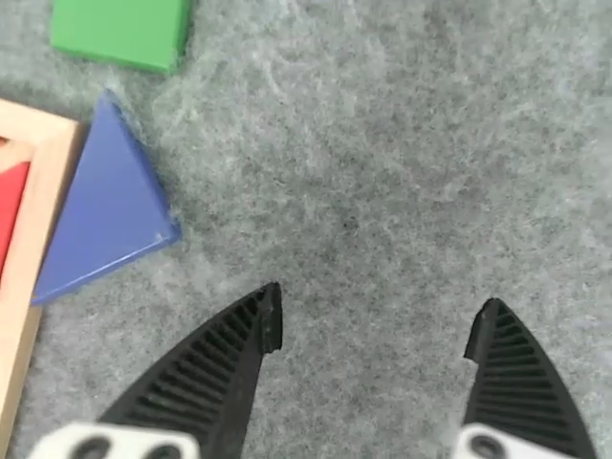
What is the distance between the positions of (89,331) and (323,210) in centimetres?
8.6

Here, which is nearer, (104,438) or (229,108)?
(104,438)

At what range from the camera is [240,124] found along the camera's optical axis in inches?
5.61

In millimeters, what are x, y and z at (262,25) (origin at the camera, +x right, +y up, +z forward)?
(-13, 64, 141)

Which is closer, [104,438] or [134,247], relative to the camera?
[104,438]

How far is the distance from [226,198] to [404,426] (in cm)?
9.9

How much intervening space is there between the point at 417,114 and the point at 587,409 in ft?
0.392

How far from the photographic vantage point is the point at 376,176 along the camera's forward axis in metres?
0.145

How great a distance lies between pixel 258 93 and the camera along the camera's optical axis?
0.142m

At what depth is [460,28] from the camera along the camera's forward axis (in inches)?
5.64

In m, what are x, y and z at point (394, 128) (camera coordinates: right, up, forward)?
(0.031, 0.032, 0.145)

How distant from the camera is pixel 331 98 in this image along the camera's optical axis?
0.143 metres

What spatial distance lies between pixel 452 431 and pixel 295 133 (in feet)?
0.379

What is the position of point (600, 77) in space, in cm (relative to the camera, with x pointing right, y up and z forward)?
(10.0, 4.9, 14.6)

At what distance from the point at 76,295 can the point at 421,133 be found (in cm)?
12.5

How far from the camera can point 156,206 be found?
0.136m

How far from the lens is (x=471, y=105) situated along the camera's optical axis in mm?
145

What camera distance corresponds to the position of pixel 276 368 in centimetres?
14.8

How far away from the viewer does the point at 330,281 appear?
14.7cm

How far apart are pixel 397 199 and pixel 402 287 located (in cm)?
3.0

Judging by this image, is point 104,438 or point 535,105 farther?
point 535,105
